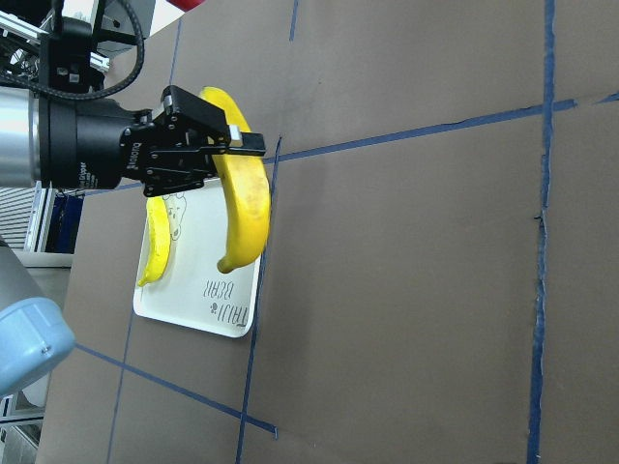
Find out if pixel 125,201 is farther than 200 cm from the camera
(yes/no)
No.
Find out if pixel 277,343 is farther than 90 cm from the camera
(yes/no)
No.
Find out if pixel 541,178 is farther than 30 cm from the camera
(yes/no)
Yes.
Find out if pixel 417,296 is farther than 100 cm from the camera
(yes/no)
No.
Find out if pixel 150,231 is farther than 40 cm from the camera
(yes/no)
Yes.
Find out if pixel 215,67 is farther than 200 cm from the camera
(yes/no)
No.
